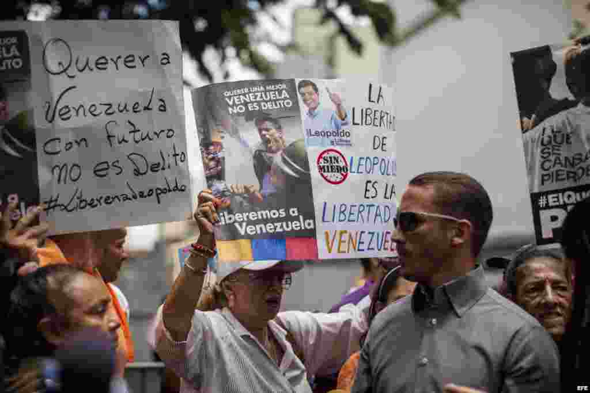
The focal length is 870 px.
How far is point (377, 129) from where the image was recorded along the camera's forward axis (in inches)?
172

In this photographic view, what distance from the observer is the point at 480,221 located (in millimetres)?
3283

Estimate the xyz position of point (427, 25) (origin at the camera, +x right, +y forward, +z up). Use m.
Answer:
(2.98, 19.58, 3.84)

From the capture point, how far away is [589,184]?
3.72m

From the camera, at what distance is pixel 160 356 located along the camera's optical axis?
3.84 meters

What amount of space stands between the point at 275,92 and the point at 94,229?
1052 millimetres

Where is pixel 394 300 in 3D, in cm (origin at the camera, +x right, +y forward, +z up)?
(51, 446, -53)

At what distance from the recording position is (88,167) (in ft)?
13.0

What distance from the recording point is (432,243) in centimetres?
325

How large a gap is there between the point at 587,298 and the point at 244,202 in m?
1.62

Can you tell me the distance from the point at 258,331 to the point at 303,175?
793 mm

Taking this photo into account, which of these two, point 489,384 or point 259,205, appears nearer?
point 489,384

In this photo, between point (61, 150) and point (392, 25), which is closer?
point (61, 150)

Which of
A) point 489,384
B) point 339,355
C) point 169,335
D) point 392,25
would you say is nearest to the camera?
point 489,384

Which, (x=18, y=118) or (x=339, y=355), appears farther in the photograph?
(x=339, y=355)

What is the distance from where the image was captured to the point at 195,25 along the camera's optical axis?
8.05 meters

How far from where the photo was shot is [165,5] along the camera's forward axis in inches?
311

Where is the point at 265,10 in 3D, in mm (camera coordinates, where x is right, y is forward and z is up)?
(-294, 8820, 1885)

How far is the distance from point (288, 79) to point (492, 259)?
140cm

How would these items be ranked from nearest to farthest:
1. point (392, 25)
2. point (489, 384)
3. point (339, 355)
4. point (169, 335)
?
point (489, 384)
point (169, 335)
point (339, 355)
point (392, 25)

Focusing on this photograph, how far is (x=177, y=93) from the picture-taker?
13.3 feet

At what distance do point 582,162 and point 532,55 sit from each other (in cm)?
53

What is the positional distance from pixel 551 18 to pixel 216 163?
12321 millimetres
